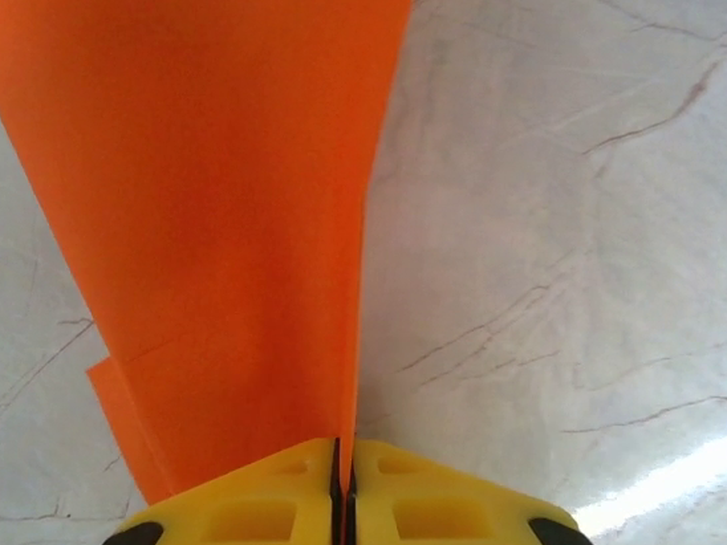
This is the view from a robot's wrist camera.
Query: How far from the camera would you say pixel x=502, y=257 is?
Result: 10.0 centimeters
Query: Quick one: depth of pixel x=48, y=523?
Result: 10.2 centimeters
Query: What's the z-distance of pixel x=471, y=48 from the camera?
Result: 10.3 centimeters
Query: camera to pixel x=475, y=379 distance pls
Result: 9.9 centimeters
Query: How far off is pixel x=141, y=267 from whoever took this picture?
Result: 10.4 centimeters
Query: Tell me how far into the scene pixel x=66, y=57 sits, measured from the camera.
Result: 10.5 centimeters
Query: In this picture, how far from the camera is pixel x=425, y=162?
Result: 10.2 centimeters
